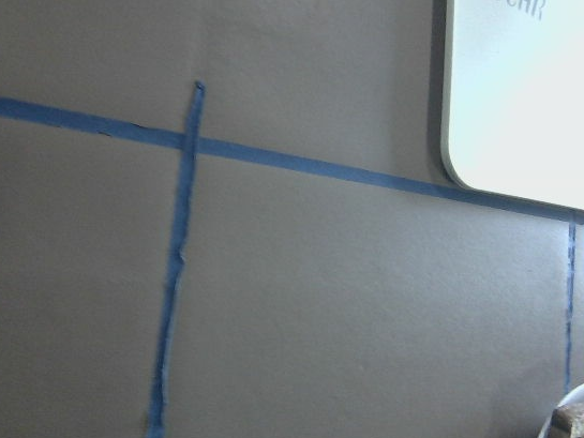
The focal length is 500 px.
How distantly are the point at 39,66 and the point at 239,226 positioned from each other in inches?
5.18

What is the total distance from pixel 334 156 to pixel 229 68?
91mm

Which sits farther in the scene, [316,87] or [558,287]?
[558,287]

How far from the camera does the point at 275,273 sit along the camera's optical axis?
31.1 cm

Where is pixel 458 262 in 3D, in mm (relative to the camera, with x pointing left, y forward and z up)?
(-136, 402, -36)

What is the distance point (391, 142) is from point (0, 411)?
288 millimetres

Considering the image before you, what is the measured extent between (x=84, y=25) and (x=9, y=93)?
0.053 metres

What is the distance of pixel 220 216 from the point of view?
293 millimetres

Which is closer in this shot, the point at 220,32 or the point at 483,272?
the point at 220,32

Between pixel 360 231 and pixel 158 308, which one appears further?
pixel 360 231

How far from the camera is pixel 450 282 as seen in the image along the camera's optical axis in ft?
1.302

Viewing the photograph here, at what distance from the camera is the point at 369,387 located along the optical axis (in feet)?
1.138

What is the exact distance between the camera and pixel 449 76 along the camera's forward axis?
40.0cm

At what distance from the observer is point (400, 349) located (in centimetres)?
36.4

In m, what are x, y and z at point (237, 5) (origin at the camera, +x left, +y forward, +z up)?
(0.033, 0.308, 0.130)

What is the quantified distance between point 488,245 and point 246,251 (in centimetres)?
23.1

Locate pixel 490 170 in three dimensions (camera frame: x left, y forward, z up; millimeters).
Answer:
(-173, 430, 42)

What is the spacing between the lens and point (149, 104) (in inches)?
10.86

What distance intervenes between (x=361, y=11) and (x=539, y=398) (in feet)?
1.239

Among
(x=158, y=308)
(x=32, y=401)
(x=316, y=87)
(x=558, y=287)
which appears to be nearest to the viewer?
(x=32, y=401)

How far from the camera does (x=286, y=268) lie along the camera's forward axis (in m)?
0.315

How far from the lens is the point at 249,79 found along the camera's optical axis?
30.9 cm

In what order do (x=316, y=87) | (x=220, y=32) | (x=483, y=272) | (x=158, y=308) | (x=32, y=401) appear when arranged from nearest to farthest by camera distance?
(x=32, y=401) < (x=158, y=308) < (x=220, y=32) < (x=316, y=87) < (x=483, y=272)
